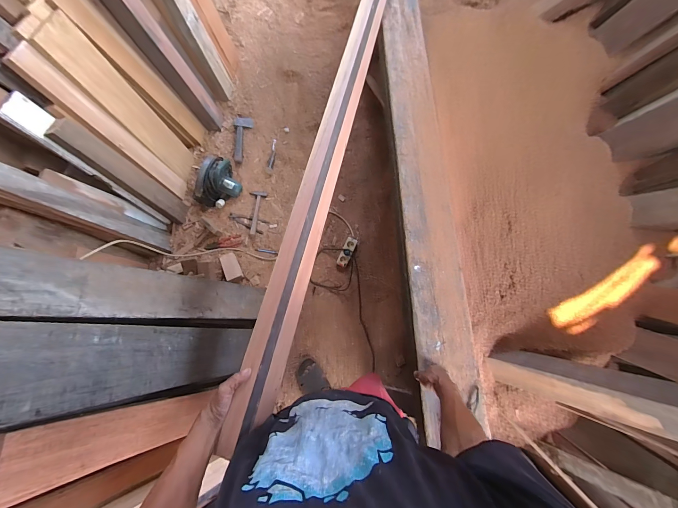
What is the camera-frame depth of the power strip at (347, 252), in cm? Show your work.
Edges: (353, 237), (340, 267)
True span across the view ~ 17.6 cm
Span in the image = sqrt((353 - 340)**2 + (267 - 237)**2) = 33 px
Focal length ~ 290 px
Distance = focal length * true span / span in the image = 290 * 17.6 / 33 = 154.7 cm
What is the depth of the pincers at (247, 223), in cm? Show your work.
Edges: (228, 215), (268, 228)
True span across the view ~ 22.6 cm
Span in the image = sqrt((268 - 228)**2 + (228 - 215)**2) = 42 px
Distance = focal length * true span / span in the image = 290 * 22.6 / 42 = 156.0 cm
